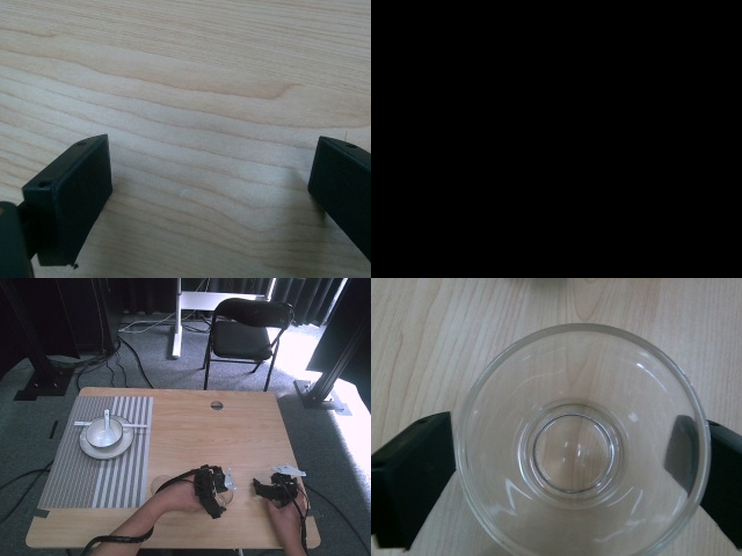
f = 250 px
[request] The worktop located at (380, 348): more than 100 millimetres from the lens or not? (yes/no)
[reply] yes
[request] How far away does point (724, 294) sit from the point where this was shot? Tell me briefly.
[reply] I'd say 171 millimetres.
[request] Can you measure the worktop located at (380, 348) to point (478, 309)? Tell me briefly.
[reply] It's about 78 millimetres.
